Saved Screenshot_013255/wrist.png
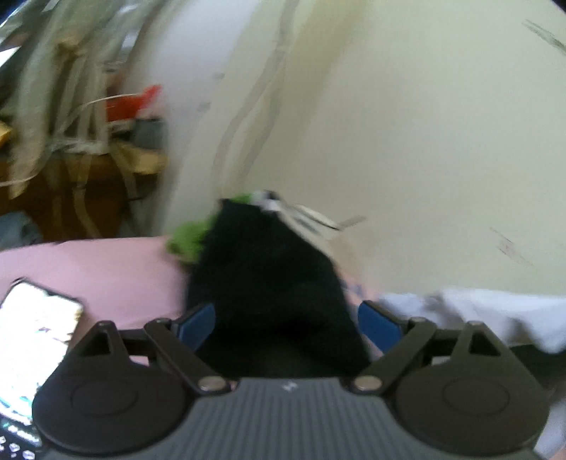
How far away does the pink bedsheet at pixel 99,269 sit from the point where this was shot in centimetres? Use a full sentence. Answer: In this image, the depth of the pink bedsheet at pixel 99,269 is roughly 20.5 cm.
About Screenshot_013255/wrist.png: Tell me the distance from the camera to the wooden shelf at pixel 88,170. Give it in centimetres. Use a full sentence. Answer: Along the camera's viewing axis, the wooden shelf at pixel 88,170 is 33.9 cm out.
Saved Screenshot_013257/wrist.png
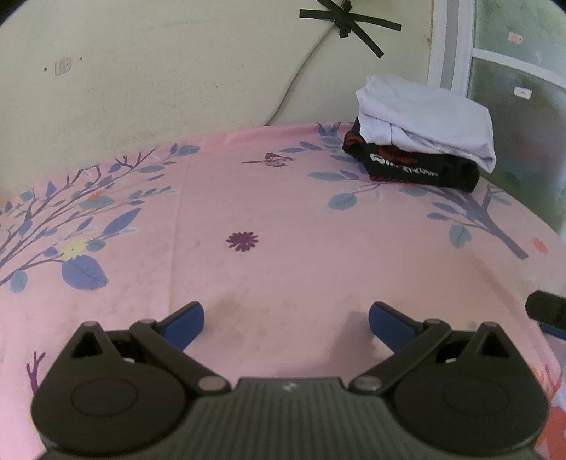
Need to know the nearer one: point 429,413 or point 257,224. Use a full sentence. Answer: Measured from the camera, the closer of point 429,413 and point 257,224 is point 429,413.
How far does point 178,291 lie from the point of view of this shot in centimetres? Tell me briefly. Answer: From the lens, point 178,291 is about 16.8 cm away.
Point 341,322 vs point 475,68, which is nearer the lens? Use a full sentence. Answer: Weighing point 341,322 against point 475,68 for camera distance, the nearer is point 341,322.
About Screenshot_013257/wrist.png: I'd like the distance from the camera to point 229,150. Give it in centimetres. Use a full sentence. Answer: From where the picture was taken, point 229,150 is about 41.1 cm away.
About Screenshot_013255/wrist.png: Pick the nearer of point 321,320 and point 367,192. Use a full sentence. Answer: Measured from the camera, the closer of point 321,320 and point 367,192 is point 321,320.
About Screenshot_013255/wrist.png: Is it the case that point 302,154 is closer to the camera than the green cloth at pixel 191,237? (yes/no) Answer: No.
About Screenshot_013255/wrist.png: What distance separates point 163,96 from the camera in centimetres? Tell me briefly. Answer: Point 163,96 sits 45.6 cm from the camera.
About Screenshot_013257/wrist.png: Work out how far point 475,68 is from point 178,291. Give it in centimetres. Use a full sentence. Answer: Taking depth into account, point 475,68 and point 178,291 are 65.5 cm apart.
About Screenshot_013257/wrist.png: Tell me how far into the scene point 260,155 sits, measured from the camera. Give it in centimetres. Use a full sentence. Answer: The estimated depth of point 260,155 from the camera is 38.7 cm.
